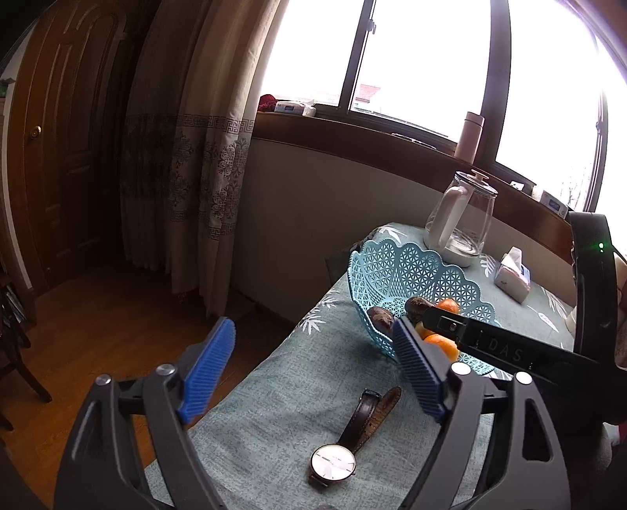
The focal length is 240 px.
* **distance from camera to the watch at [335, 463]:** 12.1 cm.
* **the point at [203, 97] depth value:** 71.0 cm.
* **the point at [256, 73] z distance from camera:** 64.9 cm.
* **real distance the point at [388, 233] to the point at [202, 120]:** 80.0 cm.
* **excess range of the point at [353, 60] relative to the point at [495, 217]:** 9.6 cm.
